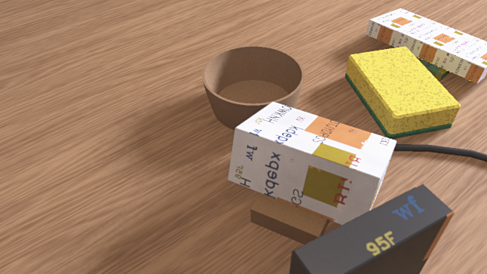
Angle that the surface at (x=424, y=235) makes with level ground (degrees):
90°
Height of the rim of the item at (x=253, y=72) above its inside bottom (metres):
0.038 meters
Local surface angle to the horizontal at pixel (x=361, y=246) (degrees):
0°
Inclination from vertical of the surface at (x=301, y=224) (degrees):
89°
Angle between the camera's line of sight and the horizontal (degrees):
44°
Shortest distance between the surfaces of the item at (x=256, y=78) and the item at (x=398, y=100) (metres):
0.063 meters
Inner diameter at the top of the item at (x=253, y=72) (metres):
0.095 meters
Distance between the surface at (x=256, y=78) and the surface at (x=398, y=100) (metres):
0.154 meters
